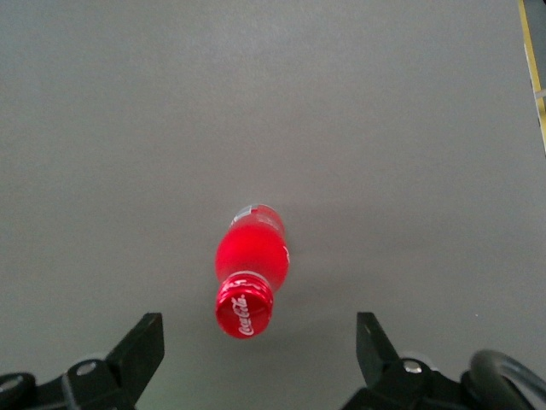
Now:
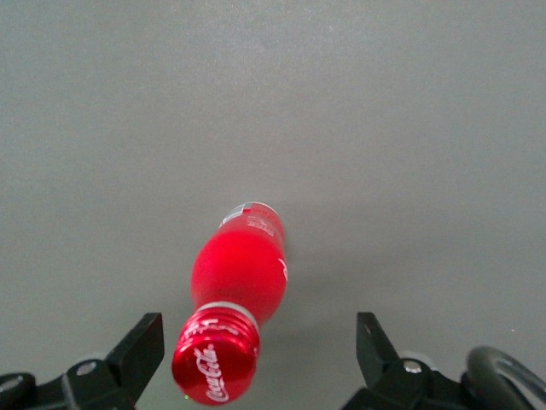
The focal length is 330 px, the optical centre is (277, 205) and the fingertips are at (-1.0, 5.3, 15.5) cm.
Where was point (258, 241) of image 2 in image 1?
[266, 233]
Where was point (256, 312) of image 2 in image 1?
[270, 280]
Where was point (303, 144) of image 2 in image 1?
[300, 151]
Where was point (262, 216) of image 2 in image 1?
[267, 215]
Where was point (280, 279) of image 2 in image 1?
[285, 262]
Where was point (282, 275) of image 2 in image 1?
[286, 259]
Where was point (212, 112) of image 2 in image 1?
[221, 118]
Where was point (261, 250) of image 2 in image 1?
[270, 239]
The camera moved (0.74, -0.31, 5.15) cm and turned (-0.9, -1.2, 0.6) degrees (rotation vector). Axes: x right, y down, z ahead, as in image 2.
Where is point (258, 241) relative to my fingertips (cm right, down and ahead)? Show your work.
Same point in image 1: (266, 233)
Lens distortion: small, but the parallax is too slight for a reliable depth
Depth ≈ 16.3 cm
Right of the camera = (x - centre x) × depth / focal length = (258 - 277) × 16.3 / 330 = -0.9 cm
Down from the camera = (y - centre y) × depth / focal length = (241 - 205) × 16.3 / 330 = 1.8 cm
Offset = (right, down, depth) - fingertips = (-0.9, 1.8, 16.3) - (-1.0, 5.3, 15.5) = (0.1, -3.5, 0.8) cm
Is that point where the fingertips would close? no
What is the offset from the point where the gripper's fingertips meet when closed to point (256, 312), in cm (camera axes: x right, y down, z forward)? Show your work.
Same point in image 1: (270, 280)
Lens distortion: small
Corrected for the turn = (270, 280) rotated by (0.9, 1.2, -0.6) degrees = (278, 275)
Disparity in y = 275 - 312 = -37 px
Pixels from centre = 275 - 205 = 70 px
Depth = (focal length × move down - pixels from centre × move ahead) / disparity = (330 × (-0.31) - 70 × 5.15) / (-37) = (-102.3 - 360.5) / (-37) = -462.8 / (-37) = 12.5 cm
Right of the camera = (x - centre x) × depth / focal length = (256 - 277) × 12.5 / 330 = -0.8 cm
Down from the camera = (y - centre y) × depth / focal length = (312 - 205) × 12.5 / 330 = 4.1 cm
Offset = (right, down, depth) - fingertips = (-0.8, 4.1, 12.5) - (-1.0, 5.3, 15.5) = (0.2, -1.2, -3.0) cm
Is that point where the fingertips would close? maybe
